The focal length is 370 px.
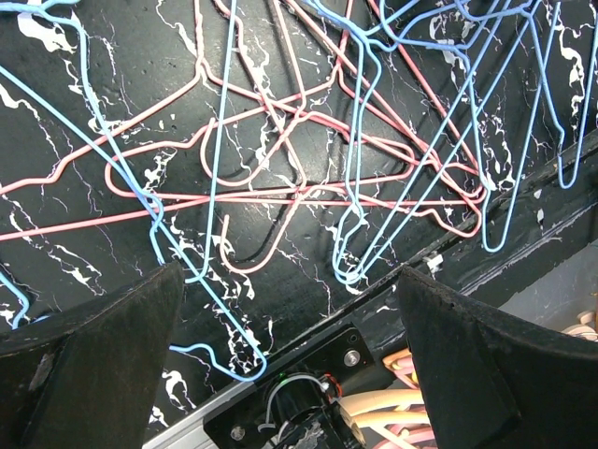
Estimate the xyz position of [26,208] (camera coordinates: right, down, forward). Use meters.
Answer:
(-0.217, -0.015, 0.295)

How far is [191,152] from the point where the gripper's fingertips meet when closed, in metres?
0.211

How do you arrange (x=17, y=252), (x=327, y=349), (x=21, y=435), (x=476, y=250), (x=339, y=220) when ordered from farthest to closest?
(x=476, y=250), (x=327, y=349), (x=339, y=220), (x=17, y=252), (x=21, y=435)

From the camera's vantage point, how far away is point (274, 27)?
0.316 m

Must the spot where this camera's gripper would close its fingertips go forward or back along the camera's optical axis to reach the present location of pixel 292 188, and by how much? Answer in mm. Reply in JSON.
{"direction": "forward", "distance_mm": 199}

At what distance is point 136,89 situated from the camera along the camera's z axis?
0.977 ft

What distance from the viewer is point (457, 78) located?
0.380 meters

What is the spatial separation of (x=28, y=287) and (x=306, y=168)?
0.877ft

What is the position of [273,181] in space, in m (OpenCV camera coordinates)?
(-0.018, -0.043, 0.350)

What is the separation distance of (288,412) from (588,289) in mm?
472

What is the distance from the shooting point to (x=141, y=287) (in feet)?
0.372

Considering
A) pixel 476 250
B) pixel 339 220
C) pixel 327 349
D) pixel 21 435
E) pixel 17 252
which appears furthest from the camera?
pixel 476 250

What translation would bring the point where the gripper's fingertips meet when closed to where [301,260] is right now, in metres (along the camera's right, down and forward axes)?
(0.011, 0.016, 0.230)

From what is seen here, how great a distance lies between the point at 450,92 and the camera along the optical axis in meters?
0.382

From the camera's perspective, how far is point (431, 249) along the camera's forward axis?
42.6 centimetres

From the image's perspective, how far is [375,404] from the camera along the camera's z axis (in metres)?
0.414

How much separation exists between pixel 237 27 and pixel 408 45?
168 mm

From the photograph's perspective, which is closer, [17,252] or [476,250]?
[17,252]

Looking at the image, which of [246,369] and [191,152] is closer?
[191,152]

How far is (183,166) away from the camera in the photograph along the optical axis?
32.3 cm

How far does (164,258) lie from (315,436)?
19.9 centimetres

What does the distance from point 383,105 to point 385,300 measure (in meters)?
0.217

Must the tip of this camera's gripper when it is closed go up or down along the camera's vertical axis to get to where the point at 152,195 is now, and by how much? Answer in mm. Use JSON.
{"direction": "up", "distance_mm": 46}

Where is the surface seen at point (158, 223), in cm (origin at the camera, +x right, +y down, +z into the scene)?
(-11.8, -0.3, 32.2)

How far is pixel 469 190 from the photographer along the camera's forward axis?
1.375 feet

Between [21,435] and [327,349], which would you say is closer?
[21,435]

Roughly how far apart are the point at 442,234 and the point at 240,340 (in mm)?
256
